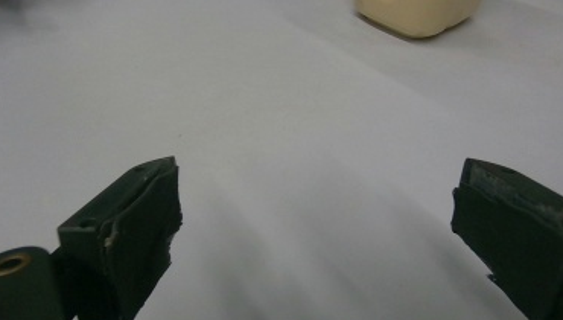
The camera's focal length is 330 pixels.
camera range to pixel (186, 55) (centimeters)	25.2
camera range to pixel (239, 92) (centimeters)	21.8
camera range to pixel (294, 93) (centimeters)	21.5
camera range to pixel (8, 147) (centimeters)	19.3
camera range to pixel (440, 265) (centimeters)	13.5
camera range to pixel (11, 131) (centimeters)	20.2
